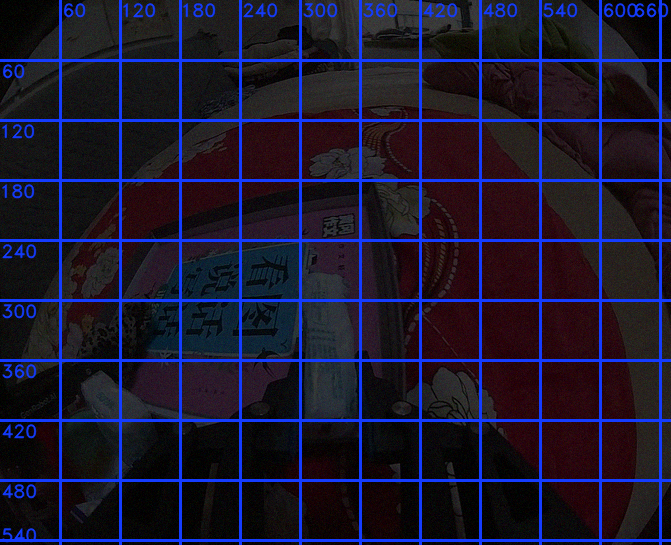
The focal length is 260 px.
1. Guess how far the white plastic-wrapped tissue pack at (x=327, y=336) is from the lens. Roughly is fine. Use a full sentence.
The white plastic-wrapped tissue pack at (x=327, y=336) sits about 10 cm away.
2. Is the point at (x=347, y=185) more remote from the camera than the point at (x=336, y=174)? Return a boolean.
False
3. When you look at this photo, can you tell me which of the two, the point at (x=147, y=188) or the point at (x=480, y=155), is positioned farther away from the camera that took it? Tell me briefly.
The point at (x=147, y=188) is the farther one.
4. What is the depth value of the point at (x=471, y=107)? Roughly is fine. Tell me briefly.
Maybe 48 cm.
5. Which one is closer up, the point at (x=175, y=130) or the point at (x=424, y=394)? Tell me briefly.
Pretty sure it's the point at (x=424, y=394).
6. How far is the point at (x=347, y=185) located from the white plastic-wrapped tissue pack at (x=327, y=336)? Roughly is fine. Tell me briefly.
About 19 cm apart.
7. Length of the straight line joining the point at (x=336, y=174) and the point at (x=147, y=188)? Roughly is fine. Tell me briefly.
Somewhere around 43 cm.
